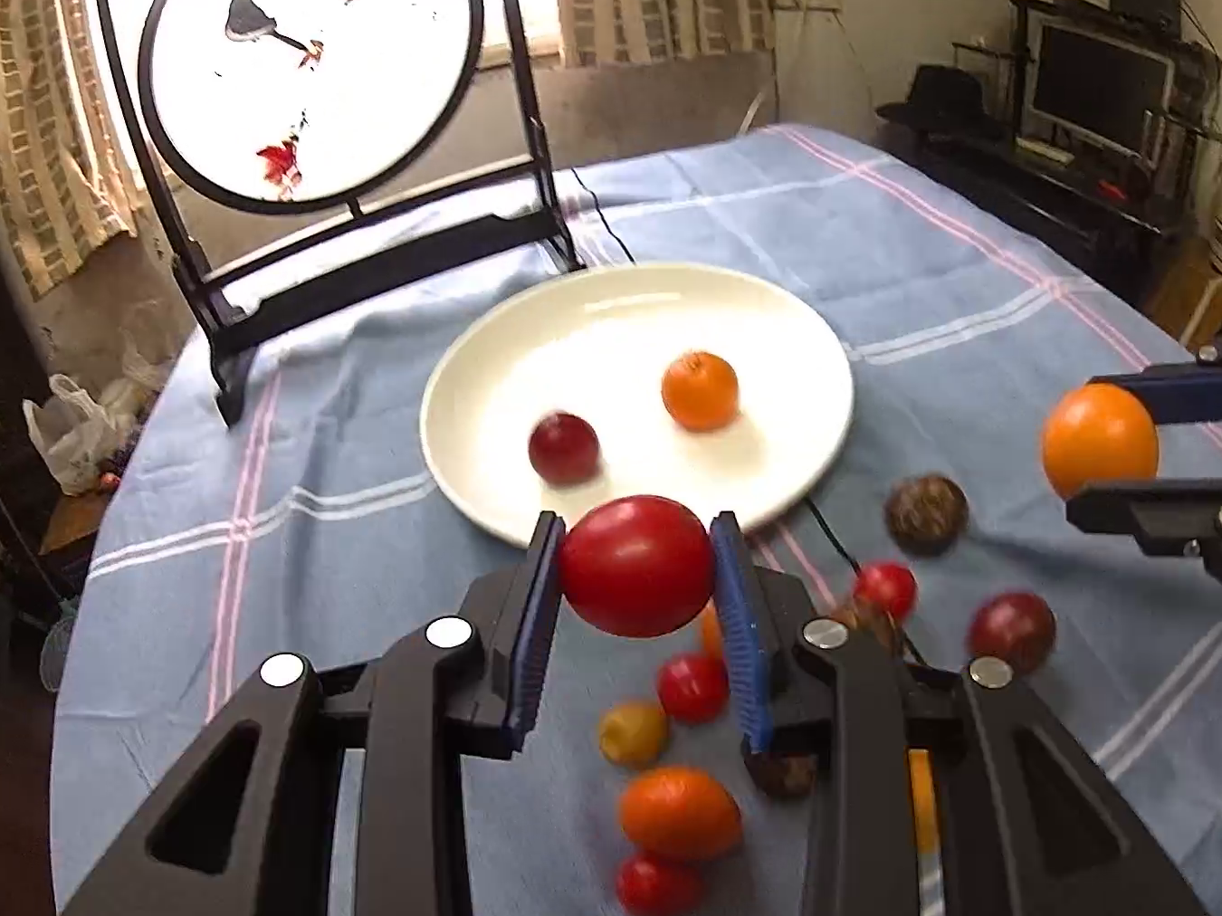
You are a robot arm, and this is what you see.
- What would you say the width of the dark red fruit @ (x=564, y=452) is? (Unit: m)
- Just about 0.037 m.
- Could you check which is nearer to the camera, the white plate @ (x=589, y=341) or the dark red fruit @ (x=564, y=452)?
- The dark red fruit, by the look of it.
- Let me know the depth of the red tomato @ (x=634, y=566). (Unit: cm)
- Looks like 10.1 cm.
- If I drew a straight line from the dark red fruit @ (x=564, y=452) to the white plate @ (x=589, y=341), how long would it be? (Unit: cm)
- It's about 13.4 cm.
